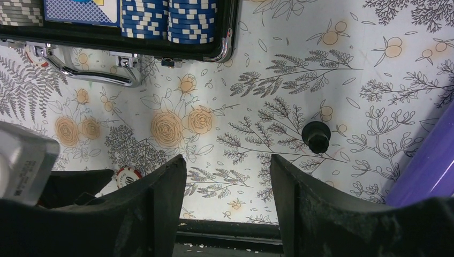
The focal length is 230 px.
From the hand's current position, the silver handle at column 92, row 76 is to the left.
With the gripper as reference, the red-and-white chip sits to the left.
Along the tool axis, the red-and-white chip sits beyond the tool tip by six centimetres.
